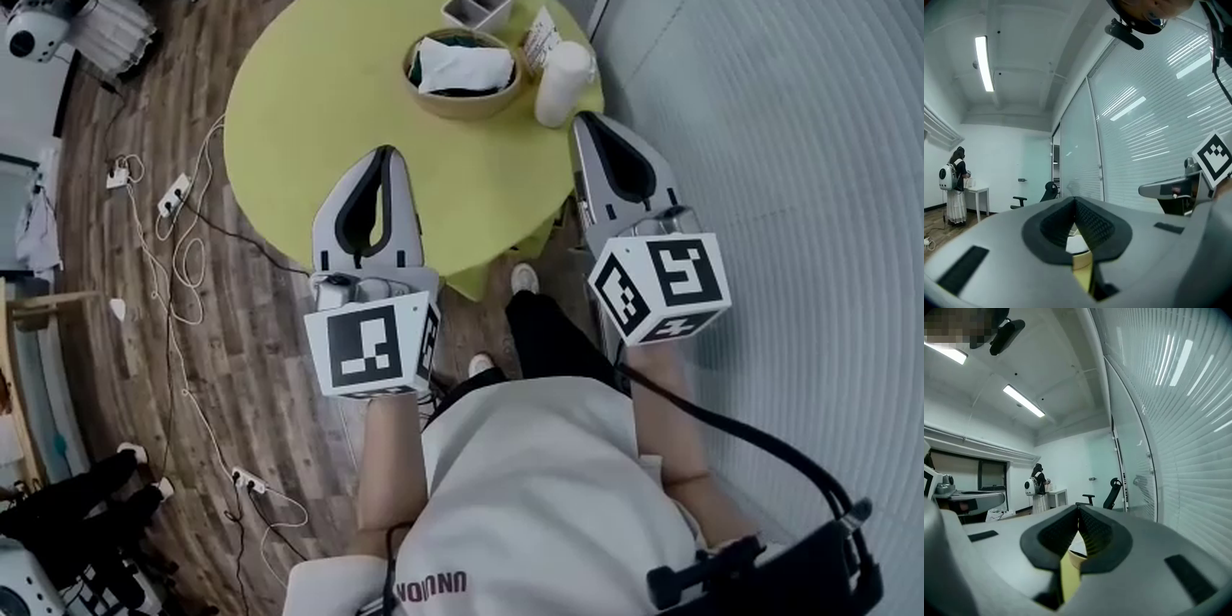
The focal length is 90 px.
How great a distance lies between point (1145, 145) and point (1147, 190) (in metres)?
0.327

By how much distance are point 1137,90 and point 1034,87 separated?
240.3cm

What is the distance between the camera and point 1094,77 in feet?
2.530

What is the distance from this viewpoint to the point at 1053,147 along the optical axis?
232.6 centimetres

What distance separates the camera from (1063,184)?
130.5cm

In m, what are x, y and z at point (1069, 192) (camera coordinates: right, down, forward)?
(-0.100, 0.489, 1.102)

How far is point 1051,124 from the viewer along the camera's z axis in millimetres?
2484

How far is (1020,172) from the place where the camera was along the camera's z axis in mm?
1808

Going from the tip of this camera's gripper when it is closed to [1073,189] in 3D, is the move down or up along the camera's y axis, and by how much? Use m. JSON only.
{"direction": "down", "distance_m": 0.374}

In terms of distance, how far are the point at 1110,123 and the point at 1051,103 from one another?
2447mm

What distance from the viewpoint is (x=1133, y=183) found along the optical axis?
16.42 inches

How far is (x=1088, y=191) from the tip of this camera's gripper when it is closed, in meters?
0.706

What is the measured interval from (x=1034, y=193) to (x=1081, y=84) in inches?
88.27

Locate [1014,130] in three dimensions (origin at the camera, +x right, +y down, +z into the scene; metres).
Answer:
(-1.591, -0.595, 1.970)

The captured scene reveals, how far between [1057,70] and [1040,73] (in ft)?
1.290

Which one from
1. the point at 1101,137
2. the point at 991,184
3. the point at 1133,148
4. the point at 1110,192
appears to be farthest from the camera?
the point at 991,184

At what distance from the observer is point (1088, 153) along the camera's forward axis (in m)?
0.821

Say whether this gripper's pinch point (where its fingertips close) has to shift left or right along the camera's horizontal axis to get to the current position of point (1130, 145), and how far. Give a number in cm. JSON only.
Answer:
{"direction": "right", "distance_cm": 28.3}

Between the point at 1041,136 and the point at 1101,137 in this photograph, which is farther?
the point at 1041,136

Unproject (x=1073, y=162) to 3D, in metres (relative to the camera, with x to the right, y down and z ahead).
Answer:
(-0.053, 0.097, 1.073)

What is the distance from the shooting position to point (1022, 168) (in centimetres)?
185.7

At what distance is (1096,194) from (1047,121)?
243.3cm

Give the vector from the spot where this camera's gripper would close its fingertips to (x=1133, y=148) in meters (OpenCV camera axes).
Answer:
(0.292, -0.083, 0.329)

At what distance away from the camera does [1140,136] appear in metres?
0.407

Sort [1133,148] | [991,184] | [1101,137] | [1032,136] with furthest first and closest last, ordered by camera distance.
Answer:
[1032,136]
[991,184]
[1101,137]
[1133,148]

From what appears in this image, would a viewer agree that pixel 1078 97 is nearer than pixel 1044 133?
Yes

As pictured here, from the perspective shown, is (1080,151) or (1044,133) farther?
(1044,133)
